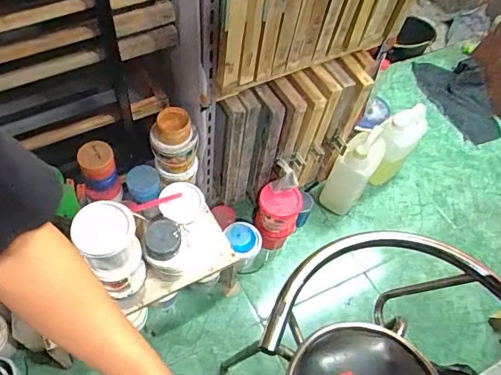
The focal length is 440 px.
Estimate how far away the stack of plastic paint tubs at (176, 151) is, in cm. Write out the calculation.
Edge pixels: (170, 106), (178, 181)
Physical size ≈ 21.6 cm
Size in pixels = √((178 - 170)² + (181 - 106)²) = 75 px
Depth = focal length · physical size / size in pixels = 440 · 21.6 / 75 = 126.7 cm
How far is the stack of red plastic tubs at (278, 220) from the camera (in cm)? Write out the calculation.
Edge pixels: (285, 188), (271, 250)
Physical size ≈ 21.2 cm
Size in pixels = √((285 - 271)² + (250 - 188)²) = 64 px
Depth = focal length · physical size / size in pixels = 440 · 21.2 / 64 = 145.8 cm
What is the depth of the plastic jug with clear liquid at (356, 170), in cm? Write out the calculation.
Edge pixels: (379, 125), (329, 211)
Physical size ≈ 34.7 cm
Size in pixels = √((379 - 329)² + (211 - 125)²) = 99 px
Depth = focal length · physical size / size in pixels = 440 · 34.7 / 99 = 154.2 cm
